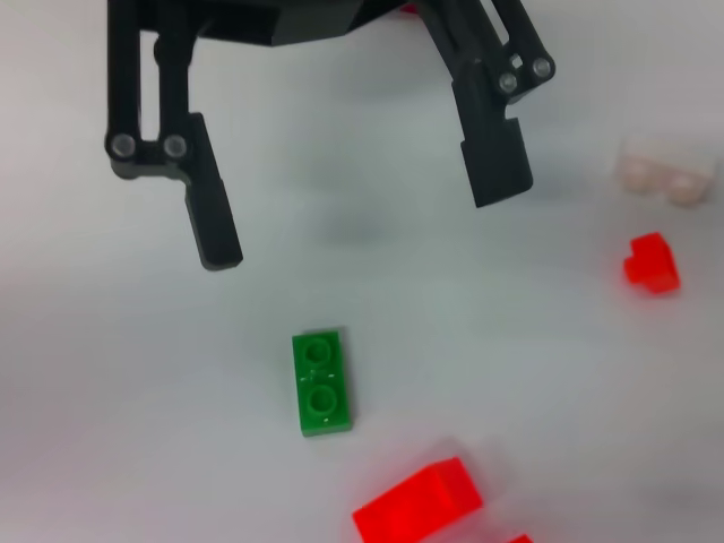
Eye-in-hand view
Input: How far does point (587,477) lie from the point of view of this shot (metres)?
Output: Somewhere near 0.213 m.
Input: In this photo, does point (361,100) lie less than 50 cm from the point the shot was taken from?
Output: yes
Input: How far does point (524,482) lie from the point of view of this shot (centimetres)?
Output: I'd say 21.3 cm.
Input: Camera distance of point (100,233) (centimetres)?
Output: Estimated at 25.7 cm.
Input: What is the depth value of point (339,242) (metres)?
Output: Depth: 0.251 m.
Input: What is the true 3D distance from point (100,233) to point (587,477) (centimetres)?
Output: Just about 19.0 cm.
